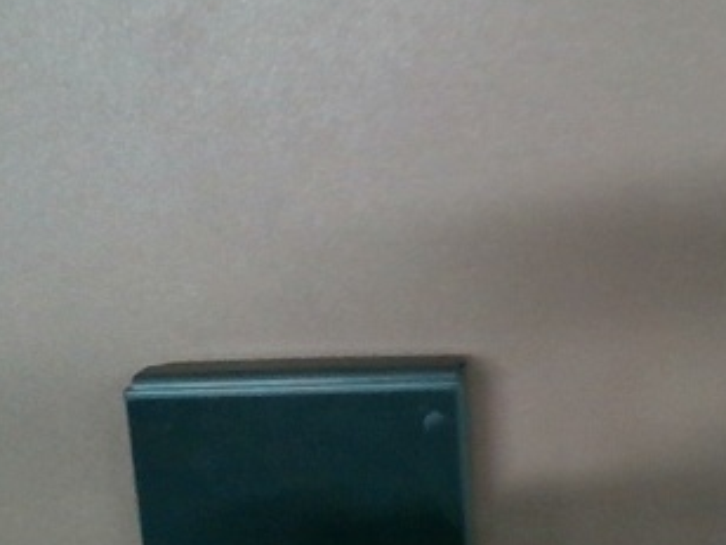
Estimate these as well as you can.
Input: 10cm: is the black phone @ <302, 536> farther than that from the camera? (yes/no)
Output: yes
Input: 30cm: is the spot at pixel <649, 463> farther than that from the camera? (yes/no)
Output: no
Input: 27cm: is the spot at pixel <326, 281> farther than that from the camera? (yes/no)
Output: no
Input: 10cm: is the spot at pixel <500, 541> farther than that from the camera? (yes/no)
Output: yes
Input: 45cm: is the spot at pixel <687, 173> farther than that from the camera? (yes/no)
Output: no
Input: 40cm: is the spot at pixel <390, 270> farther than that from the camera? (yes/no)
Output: no
